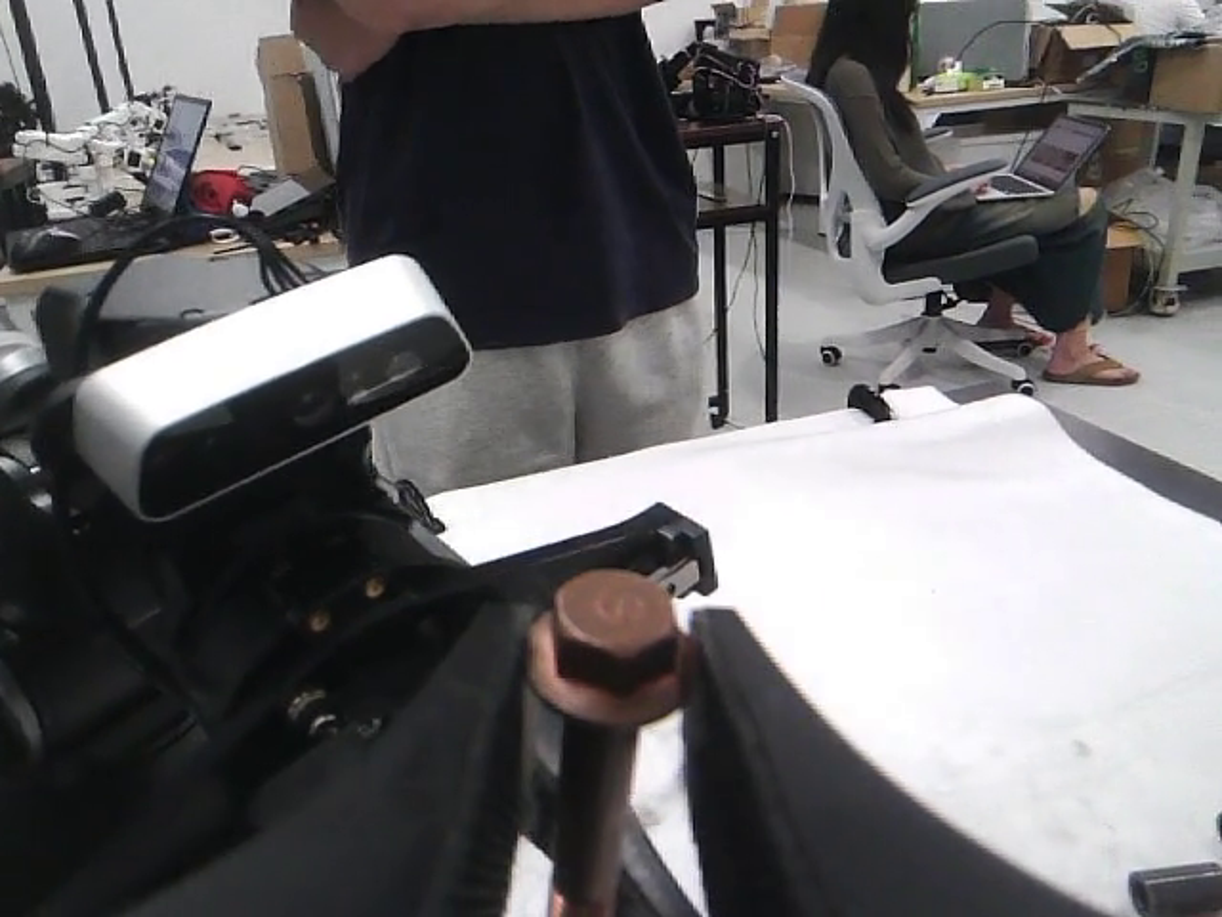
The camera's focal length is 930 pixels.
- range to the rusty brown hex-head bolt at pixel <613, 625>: 11cm
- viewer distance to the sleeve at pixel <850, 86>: 251cm
